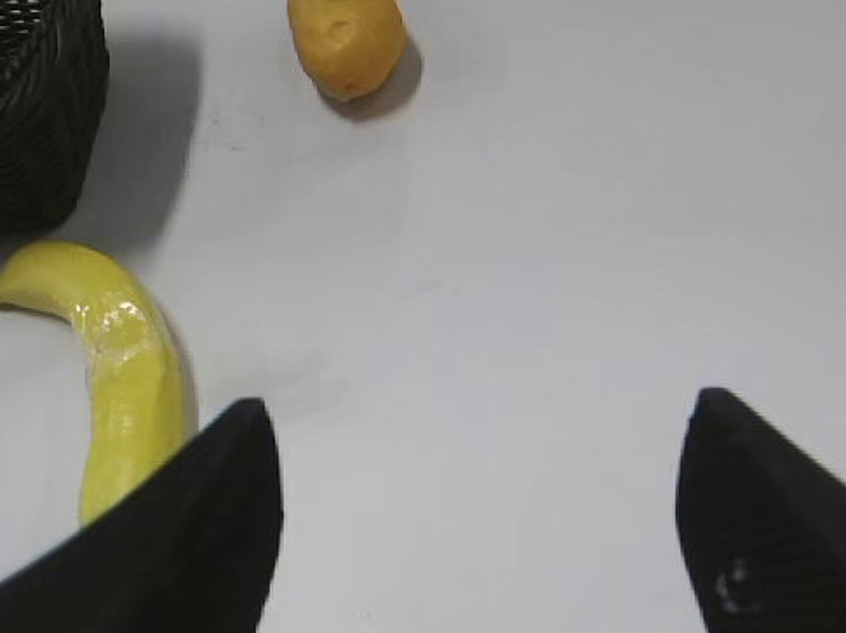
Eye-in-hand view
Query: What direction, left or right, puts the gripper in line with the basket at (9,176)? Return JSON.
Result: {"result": "left"}
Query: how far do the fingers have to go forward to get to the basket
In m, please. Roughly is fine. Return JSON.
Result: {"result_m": 0.32}
